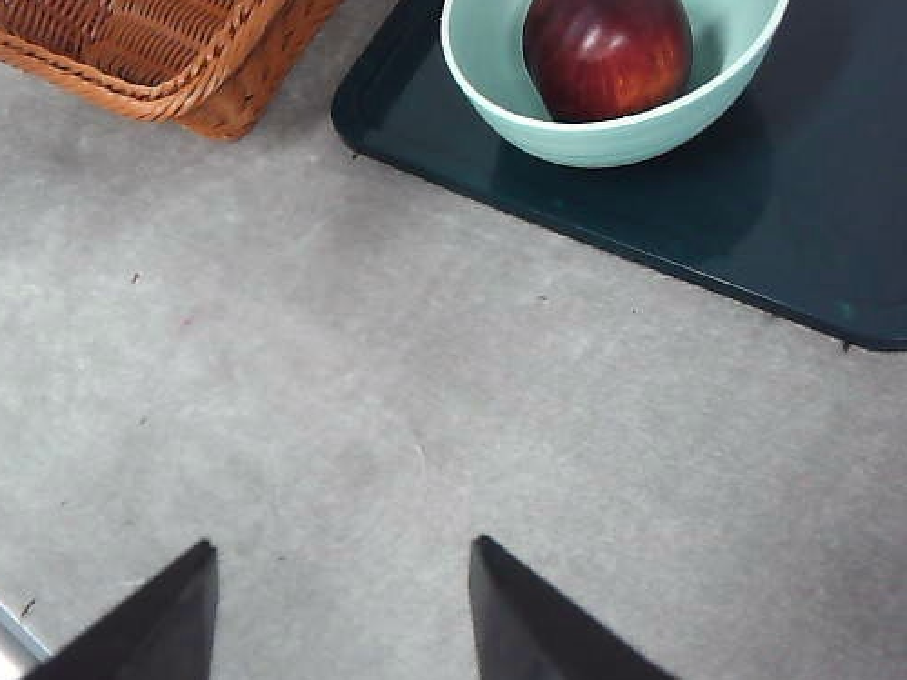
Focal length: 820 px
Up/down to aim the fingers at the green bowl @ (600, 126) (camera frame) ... Up.
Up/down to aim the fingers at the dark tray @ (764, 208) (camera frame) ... Up.
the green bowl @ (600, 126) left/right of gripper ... Right.
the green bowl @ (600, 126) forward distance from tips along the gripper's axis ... 18.1 centimeters.
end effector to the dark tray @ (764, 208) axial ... 19.6 centimeters.
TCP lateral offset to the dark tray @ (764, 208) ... Right 15.4 centimeters.
